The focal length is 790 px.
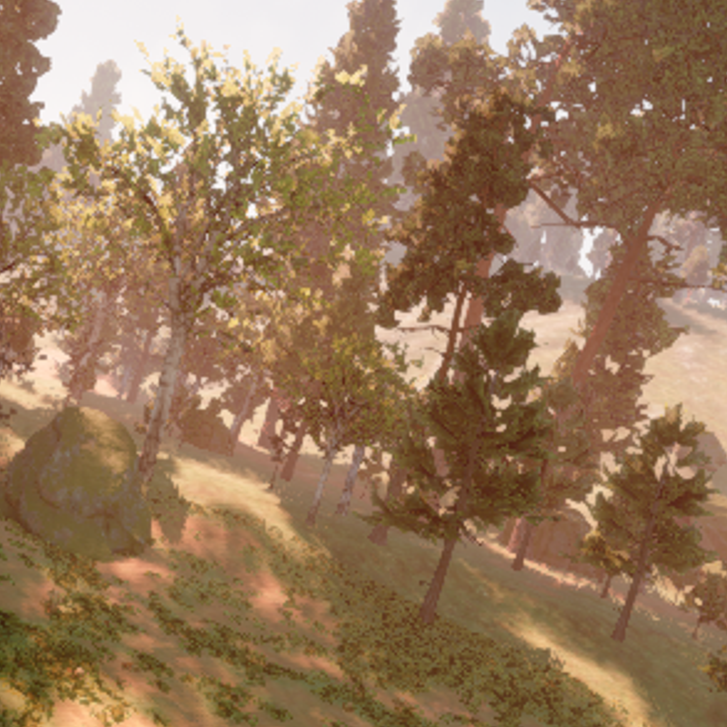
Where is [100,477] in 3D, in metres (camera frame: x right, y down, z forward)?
(-11.61, 4.96, 33.25)

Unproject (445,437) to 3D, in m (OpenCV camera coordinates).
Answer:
(3.09, 3.12, 36.00)

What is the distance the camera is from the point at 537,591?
44956 millimetres

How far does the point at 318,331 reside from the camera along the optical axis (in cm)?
5165

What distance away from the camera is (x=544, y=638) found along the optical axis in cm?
4015

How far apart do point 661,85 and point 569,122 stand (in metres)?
11.7

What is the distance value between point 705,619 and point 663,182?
26.3 m

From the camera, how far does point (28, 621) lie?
22.1 metres

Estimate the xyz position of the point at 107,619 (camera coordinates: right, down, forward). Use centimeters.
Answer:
(-845, 828, 2510)

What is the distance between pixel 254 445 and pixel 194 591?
35.4 metres

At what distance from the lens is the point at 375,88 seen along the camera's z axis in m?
67.9

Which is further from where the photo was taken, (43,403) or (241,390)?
(241,390)

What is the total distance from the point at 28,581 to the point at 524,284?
87.3ft

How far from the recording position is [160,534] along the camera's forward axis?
1387 inches

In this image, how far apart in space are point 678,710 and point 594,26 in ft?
144

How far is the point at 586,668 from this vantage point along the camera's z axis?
125ft

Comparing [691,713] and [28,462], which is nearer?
[28,462]

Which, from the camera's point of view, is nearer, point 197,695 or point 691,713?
point 197,695

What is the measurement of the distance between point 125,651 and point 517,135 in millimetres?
30293

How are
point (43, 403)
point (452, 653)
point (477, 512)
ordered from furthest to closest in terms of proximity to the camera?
point (43, 403), point (477, 512), point (452, 653)

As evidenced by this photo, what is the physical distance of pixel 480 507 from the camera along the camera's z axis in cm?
3833

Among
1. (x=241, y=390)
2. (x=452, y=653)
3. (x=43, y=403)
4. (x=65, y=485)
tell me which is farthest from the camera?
(x=241, y=390)

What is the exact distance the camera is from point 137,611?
88.4 ft
